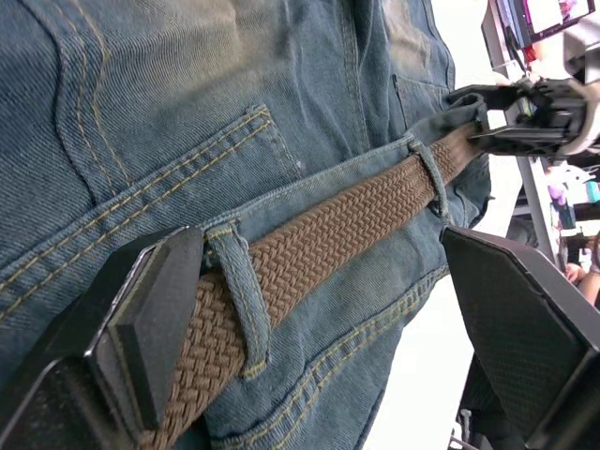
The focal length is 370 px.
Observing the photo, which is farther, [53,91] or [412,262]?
[412,262]

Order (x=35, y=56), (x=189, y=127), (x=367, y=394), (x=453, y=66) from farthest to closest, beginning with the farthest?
(x=453, y=66)
(x=367, y=394)
(x=189, y=127)
(x=35, y=56)

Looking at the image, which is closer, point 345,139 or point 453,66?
point 345,139

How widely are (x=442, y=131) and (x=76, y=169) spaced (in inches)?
10.12

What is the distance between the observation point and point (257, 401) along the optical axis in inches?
4.37

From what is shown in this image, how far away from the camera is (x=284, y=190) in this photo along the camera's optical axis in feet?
0.457

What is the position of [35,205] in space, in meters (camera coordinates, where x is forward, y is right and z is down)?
(0.085, -0.062, -0.004)

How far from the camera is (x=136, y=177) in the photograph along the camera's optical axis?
0.340 feet

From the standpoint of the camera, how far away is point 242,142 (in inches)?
5.26

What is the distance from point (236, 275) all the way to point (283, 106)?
0.281 feet

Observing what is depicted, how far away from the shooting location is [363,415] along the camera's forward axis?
15.9cm

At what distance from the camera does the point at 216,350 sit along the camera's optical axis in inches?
3.78

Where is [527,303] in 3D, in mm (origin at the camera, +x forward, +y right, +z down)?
(67, 42, 15)

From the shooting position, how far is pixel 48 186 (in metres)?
0.088

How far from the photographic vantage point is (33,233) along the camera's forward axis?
84mm

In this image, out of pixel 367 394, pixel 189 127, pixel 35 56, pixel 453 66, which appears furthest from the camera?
pixel 453 66

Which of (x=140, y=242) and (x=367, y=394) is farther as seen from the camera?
(x=367, y=394)

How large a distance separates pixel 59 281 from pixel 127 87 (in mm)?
58

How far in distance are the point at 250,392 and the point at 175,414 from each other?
0.102ft

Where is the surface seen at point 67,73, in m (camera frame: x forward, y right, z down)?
(0.092, -0.059, -0.038)

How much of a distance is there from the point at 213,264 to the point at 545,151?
0.295 m

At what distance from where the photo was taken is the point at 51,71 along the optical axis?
0.293 ft
